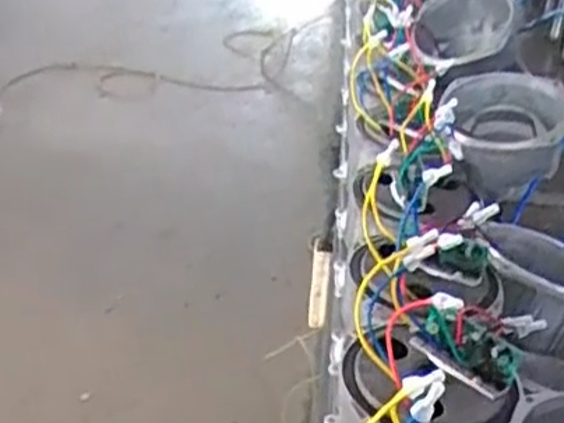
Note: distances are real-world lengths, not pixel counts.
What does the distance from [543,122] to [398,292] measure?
0.404 m

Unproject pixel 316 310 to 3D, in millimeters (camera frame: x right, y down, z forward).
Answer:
(65, 187, 1555)

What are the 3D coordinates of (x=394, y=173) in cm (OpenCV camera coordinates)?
(11.8, -3.9, 88.1)

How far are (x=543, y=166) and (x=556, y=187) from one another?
1.588 feet

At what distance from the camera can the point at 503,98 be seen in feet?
3.087

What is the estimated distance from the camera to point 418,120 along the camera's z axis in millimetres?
934

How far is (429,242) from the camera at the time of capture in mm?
625

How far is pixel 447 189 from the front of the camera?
867 mm

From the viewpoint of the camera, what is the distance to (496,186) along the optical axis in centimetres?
87.6

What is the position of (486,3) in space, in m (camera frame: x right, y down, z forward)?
(0.275, -0.278, 1.145)

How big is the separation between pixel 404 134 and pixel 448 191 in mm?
95

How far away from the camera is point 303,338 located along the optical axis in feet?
6.835

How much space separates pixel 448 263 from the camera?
73.2 centimetres

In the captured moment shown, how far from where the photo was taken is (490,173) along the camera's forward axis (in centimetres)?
86.2

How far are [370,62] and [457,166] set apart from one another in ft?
0.768

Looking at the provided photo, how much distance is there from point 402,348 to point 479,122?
38.5cm

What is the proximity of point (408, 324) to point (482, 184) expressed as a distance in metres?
0.260

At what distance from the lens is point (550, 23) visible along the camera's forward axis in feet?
6.520
